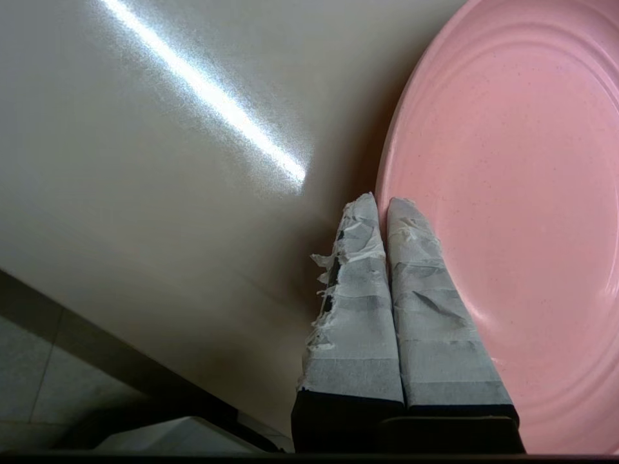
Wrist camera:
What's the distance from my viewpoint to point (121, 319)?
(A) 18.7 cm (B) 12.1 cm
B
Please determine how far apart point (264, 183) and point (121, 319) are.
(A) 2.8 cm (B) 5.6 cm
B
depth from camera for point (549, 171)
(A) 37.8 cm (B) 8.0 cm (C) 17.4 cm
C
